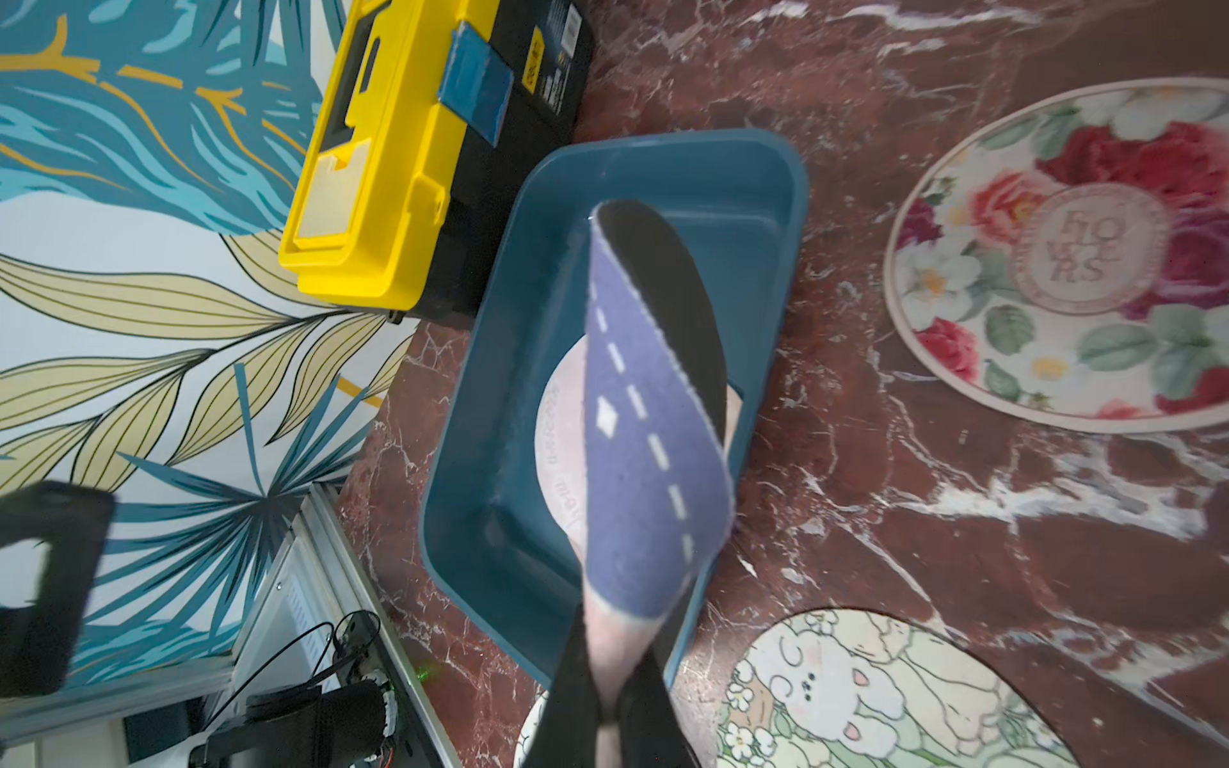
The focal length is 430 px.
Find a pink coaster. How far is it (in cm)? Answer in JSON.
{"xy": [1056, 267], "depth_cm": 23.1}
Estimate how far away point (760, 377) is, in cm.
23.6
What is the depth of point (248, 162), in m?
0.433
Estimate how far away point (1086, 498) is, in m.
0.211
